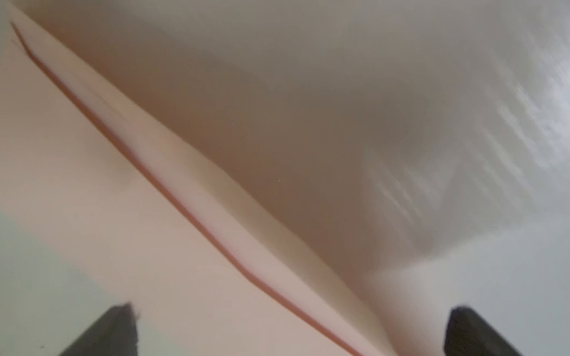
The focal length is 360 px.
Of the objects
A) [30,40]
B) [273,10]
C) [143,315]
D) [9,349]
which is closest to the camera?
[273,10]

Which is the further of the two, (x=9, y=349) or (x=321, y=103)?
(x=9, y=349)

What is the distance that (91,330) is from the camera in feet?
0.291

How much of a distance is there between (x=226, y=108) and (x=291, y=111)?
1.9 centimetres

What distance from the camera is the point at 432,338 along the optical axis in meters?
0.136

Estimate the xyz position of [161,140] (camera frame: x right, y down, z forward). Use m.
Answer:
(-0.038, -0.011, 0.113)

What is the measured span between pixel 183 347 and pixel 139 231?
9.0 centimetres

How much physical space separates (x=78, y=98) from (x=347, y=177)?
3.39 inches

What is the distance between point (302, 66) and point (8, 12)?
0.087 metres

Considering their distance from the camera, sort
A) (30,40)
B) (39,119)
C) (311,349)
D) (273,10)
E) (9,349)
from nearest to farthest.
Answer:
(273,10), (30,40), (39,119), (311,349), (9,349)

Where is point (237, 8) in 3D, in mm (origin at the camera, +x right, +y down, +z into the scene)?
(-11, -36, 78)

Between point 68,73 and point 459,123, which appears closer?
point 459,123

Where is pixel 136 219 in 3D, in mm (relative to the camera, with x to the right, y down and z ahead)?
(-58, 14, 147)

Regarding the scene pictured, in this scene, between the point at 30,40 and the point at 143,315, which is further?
the point at 143,315

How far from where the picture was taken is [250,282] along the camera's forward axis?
0.491ft

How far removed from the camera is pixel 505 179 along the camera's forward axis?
86mm

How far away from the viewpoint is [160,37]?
8.9cm

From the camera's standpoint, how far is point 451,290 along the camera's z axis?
117 millimetres

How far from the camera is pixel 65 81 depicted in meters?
0.110

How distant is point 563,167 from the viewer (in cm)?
8.0

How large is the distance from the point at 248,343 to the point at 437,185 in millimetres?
128

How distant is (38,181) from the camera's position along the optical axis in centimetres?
15.1

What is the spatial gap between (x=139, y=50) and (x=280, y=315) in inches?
4.41
